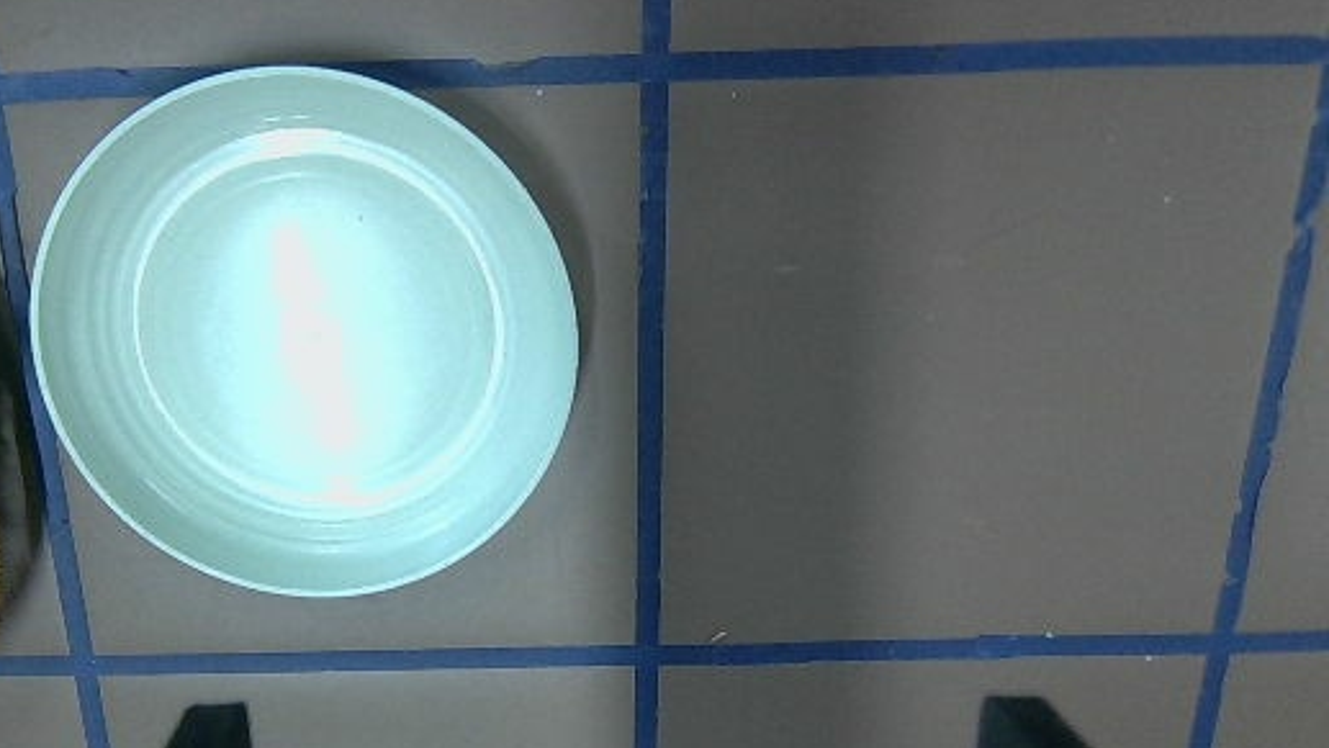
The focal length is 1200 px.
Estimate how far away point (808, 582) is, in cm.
49.2
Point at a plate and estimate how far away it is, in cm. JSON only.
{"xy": [309, 345], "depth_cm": 45.0}
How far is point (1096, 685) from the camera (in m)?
0.51
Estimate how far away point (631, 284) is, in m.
0.45
